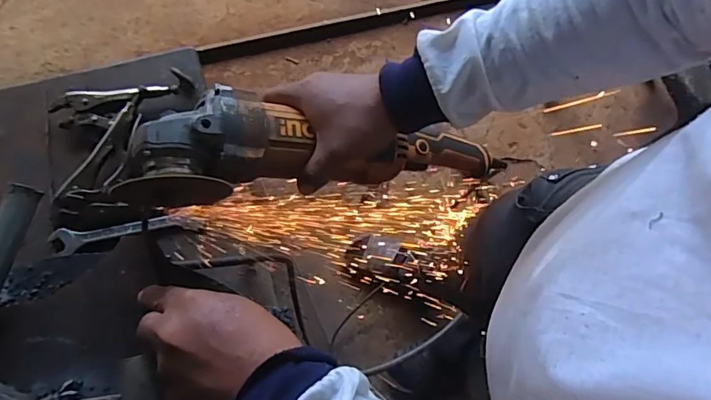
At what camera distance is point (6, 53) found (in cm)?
133.5

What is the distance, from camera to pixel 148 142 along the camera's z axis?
1.168ft

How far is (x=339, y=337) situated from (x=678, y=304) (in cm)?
103.1

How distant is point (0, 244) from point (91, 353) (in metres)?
0.109

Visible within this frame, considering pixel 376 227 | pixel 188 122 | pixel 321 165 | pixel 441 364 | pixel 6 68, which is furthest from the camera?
pixel 6 68

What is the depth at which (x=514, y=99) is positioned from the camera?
1.264 ft

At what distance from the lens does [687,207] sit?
249 millimetres

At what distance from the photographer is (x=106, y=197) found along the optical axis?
2.294 feet

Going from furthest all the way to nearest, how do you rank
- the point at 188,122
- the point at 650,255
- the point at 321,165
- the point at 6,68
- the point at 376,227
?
the point at 6,68
the point at 376,227
the point at 321,165
the point at 188,122
the point at 650,255

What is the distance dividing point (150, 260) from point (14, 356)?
0.121m

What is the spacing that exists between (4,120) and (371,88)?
610 millimetres

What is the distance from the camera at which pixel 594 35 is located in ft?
1.091

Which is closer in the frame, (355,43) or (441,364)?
(441,364)

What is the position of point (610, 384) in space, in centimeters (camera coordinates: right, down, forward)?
(11.1, 8.1, 21.6)

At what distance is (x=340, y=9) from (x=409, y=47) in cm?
21.7

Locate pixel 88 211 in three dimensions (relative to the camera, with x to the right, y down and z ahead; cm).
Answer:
(-37.6, 1.6, 69.7)

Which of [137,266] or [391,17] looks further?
[391,17]

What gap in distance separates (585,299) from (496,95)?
0.589 feet

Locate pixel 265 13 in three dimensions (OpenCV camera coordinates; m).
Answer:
(-0.248, -0.519, 1.370)

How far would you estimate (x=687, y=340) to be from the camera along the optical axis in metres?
0.209

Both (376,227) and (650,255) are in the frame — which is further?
(376,227)

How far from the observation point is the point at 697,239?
0.236 m

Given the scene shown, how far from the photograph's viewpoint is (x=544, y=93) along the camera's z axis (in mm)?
379
